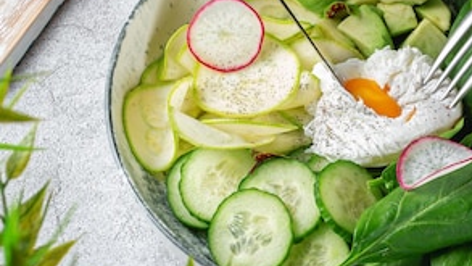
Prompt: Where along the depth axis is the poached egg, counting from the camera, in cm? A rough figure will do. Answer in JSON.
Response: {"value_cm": 75}

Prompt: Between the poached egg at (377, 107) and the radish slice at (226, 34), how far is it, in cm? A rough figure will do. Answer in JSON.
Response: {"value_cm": 8}

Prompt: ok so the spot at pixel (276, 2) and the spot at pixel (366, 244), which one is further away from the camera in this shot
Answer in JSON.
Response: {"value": "spot at pixel (276, 2)"}

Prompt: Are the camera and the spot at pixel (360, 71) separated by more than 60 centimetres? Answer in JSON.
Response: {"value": true}

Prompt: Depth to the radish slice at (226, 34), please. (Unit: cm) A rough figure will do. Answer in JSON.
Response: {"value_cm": 76}

